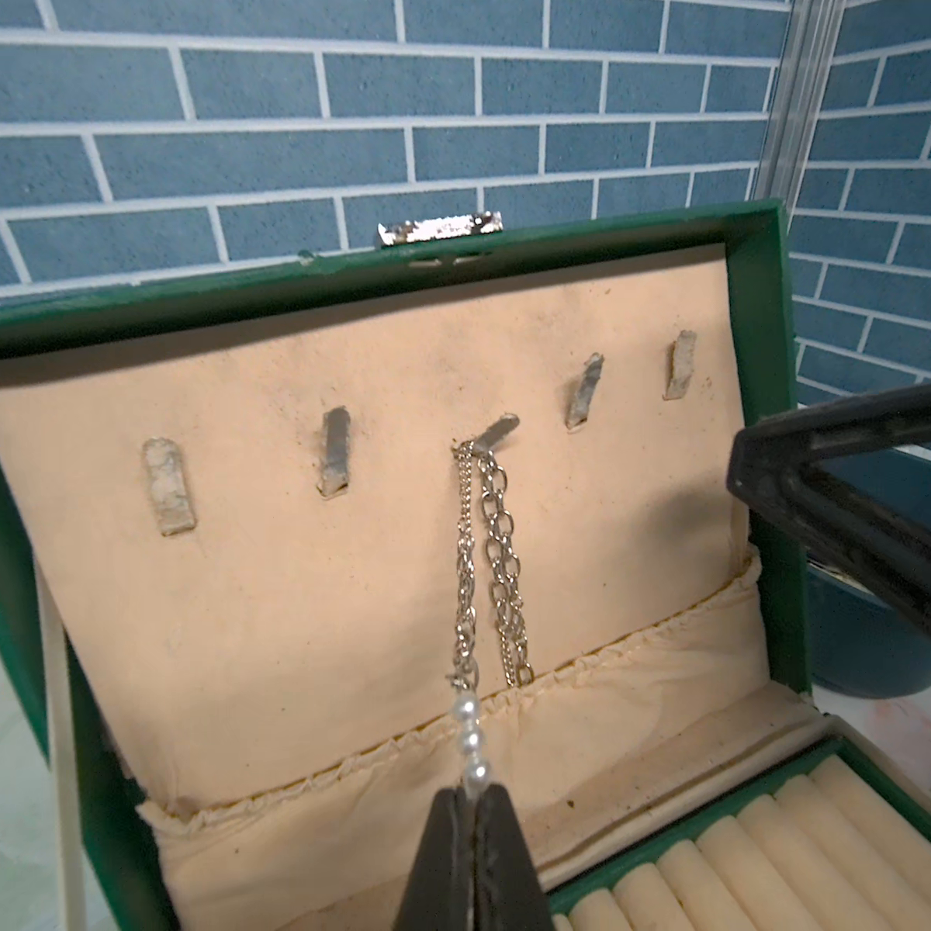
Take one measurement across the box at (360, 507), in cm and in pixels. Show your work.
Real span ≈ 13.9 cm
Edges: (320, 259), (414, 839)
Span in pixels = √((414 − 320)² + (839 − 259)²) = 588 px
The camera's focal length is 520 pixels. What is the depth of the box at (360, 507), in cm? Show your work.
Depth = focal length × real span ÷ span in pixels = 520 × 13.9 ÷ 588 = 12.3 cm
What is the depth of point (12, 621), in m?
0.110
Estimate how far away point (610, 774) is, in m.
0.166
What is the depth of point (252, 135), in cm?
36.8
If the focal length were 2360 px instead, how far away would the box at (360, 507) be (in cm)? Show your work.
Depth = focal length × real span ÷ span in pixels = 2360 × 13.9 ÷ 588 = 55.8 cm
